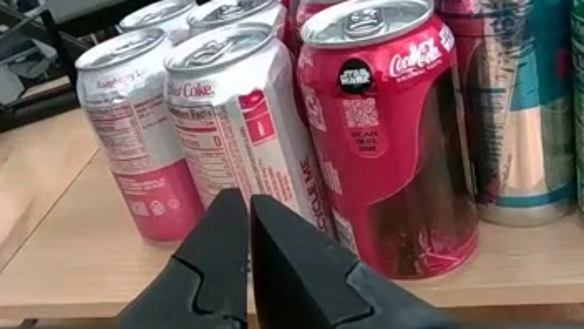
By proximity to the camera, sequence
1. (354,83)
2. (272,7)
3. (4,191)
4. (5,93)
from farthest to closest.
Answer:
(5,93)
(4,191)
(272,7)
(354,83)

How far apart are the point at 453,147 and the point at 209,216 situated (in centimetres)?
17.4

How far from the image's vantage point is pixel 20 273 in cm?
34.6

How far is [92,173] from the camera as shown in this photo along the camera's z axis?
1.454 ft

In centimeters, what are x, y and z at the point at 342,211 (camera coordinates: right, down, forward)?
(2.2, 2.1, 25.7)

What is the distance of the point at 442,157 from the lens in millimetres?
238

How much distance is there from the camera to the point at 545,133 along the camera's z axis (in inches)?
10.06

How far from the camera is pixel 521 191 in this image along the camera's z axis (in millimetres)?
270

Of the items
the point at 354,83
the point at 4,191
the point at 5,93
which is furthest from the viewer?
the point at 5,93

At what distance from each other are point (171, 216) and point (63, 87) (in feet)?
1.827

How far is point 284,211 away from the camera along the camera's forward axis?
9.5cm

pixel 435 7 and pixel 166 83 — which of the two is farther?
pixel 166 83

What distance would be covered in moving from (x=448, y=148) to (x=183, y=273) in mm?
188

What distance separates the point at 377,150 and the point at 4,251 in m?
0.378

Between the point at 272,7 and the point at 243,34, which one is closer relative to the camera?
the point at 243,34

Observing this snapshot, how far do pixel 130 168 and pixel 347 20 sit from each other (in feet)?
0.492

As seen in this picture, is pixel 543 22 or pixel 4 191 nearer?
pixel 543 22

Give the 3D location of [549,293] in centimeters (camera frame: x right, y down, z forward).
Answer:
(10.9, 5.5, 25.6)

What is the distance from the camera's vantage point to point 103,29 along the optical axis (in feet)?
3.558

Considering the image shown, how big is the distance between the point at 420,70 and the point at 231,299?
0.538ft

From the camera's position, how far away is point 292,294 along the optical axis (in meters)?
0.076

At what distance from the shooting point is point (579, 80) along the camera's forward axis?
0.234 m

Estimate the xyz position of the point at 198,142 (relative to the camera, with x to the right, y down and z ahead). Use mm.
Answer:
(-44, -10, 245)
